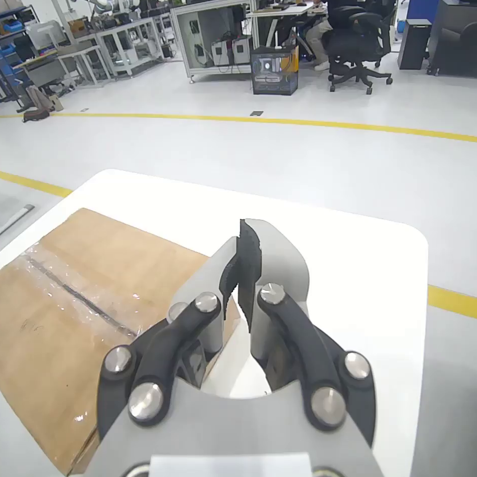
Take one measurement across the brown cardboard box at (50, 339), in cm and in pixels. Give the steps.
Actual size: about 25.4 cm
Edges: (12, 407), (119, 222)
Apparent size = sqrt((119 - 12)^2 + (407 - 222)^2) = 214 px
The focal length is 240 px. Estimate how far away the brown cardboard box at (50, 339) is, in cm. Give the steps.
Depth = focal length * actual size / apparent size = 240 * 25.4 / 214 = 28.5 cm
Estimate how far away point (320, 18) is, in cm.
277.2
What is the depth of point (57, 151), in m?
2.59
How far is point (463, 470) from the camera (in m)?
0.61
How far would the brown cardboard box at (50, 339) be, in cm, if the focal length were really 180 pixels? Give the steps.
Depth = focal length * actual size / apparent size = 180 * 25.4 / 214 = 21.4 cm
